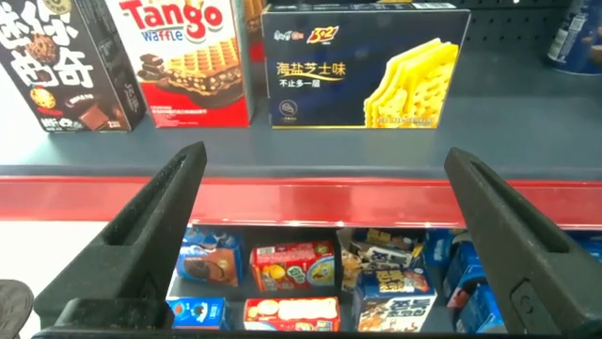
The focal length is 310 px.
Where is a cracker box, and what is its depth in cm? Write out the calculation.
Pixel: (360, 67)
Edge pixels: (266, 65), (453, 65)
Span in pixels = 453 - 266 = 187 px
Real span: about 15.7 cm
Distance = focal length * real span / span in pixels = 310 * 15.7 / 187 = 26.0 cm
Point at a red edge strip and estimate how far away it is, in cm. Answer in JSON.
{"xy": [270, 201], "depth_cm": 23.9}
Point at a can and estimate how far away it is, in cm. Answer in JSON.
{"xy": [576, 48], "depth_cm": 36.3}
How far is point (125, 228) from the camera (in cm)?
8.3
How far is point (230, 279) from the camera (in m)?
0.582
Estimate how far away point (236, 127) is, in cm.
27.8
